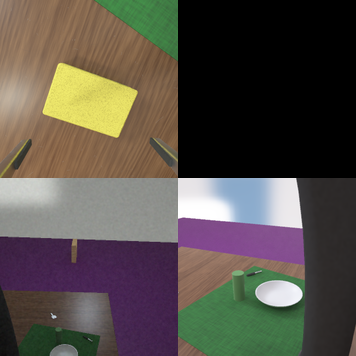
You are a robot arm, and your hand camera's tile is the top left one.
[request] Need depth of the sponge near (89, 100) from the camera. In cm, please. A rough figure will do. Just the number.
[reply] 17
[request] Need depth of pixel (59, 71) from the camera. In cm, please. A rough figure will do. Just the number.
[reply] 16
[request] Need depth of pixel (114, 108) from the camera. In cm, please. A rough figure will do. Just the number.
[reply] 17
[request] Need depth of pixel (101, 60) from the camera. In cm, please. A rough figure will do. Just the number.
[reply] 20
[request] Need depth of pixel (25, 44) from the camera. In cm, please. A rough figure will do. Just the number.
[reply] 18
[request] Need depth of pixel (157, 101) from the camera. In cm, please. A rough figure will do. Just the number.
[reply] 22
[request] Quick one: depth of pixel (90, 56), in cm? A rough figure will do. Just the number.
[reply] 19
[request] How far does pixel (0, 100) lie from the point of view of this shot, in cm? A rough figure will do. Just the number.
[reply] 20
